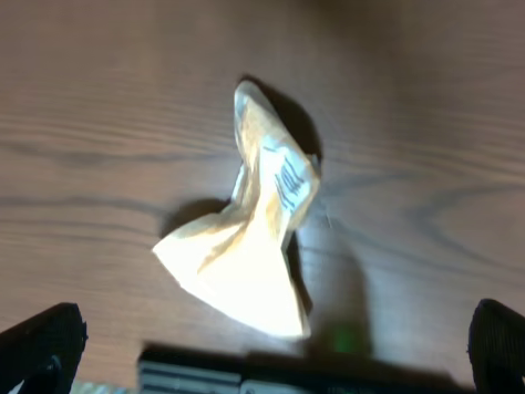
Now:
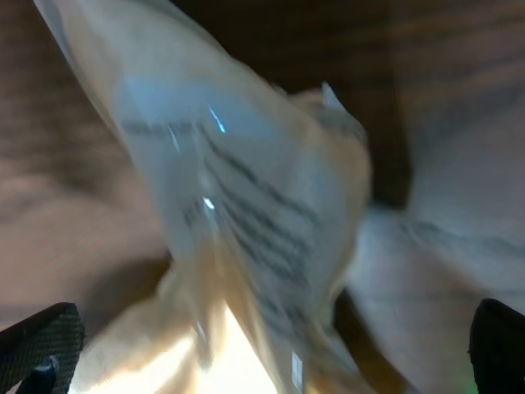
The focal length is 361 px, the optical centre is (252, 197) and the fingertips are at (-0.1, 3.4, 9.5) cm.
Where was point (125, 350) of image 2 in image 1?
[206, 226]
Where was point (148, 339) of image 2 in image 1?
[216, 225]
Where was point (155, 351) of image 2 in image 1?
[219, 229]
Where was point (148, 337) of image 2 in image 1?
[216, 224]
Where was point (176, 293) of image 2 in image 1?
[232, 212]
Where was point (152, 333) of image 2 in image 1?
[218, 223]
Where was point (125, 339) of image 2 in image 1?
[206, 223]
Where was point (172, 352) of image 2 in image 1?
[228, 230]
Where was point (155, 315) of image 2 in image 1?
[219, 218]
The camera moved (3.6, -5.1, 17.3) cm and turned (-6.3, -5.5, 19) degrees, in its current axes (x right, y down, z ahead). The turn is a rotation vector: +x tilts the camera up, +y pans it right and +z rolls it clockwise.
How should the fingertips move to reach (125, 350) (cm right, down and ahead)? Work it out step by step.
Same point in image 1: (206, 226)
Lens distortion: small
With the camera's turn undone = (206, 226) rotated by (6.3, 5.5, -19) degrees = (246, 194)
Disparity in y = 194 - 350 = -156 px
Pixels from centre = 194 - 197 = -3 px
Depth = (focal length · move down - pixels from centre · move ahead) / disparity = (361 · (-5.1) - (-3) · 17.3) / (-156) = (-1841.1 - (-51.9)) / (-156) = -1789.2 / (-156) = 11.5 cm
Right of the camera = (x - centre x) · depth / focal length = (125 - 252) · 11.5 / 361 = -4.0 cm
Down from the camera = (y - centre y) · depth / focal length = (350 - 197) · 11.5 / 361 = 4.9 cm
Offset = (right, down, depth) - fingertips = (-4.0, 4.9, 11.5) - (-0.1, 3.4, 9.5) = (-3.9, 1.5, 2.0) cm
If I closed now, would that point be between the fingertips? no
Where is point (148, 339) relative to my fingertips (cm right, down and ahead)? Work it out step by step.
Same point in image 1: (216, 225)
Lens distortion: small
With the camera's turn undone = (216, 225) rotated by (6.3, 5.5, -19) degrees = (255, 190)
Disparity in y = 190 - 339 = -149 px
Pixels from centre = 190 - 197 = -7 px
Depth = (focal length · move down - pixels from centre · move ahead) / disparity = (361 · (-5.1) - (-7) · 17.3) / (-149) = (-1841.1 - (-121.1)) / (-149) = -1720 / (-149) = 11.5 cm
Right of the camera = (x - centre x) · depth / focal length = (148 - 252) · 11.5 / 361 = -3.3 cm
Down from the camera = (y - centre y) · depth / focal length = (339 - 197) · 11.5 / 361 = 4.5 cm
Offset = (right, down, depth) - fingertips = (-3.3, 4.5, 11.5) - (-0.1, 3.4, 9.5) = (-3.2, 1.1, 2.0) cm
If I closed now, would that point be between the fingertips? no
